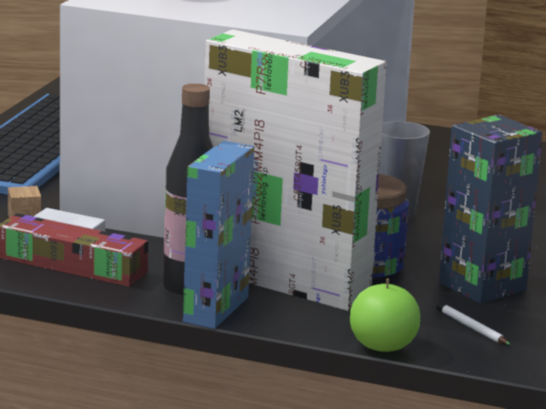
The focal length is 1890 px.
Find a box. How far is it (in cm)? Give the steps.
Position in the image: (303, 158)
Edge pixels: (280, 291), (296, 43)
Apparent span = √((296 - 280)² + (291 - 43)²) = 249 px
Actual span ≈ 27.7 cm
Distance from the camera = focal length · actual span / apparent span = 1890 · 27.7 / 249 = 210.3 cm
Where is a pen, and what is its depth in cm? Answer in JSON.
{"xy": [471, 323], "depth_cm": 203.1}
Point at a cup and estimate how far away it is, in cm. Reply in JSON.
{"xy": [404, 156], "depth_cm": 228.5}
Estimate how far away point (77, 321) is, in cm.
205.9
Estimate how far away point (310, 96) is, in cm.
200.7
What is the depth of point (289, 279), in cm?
209.2
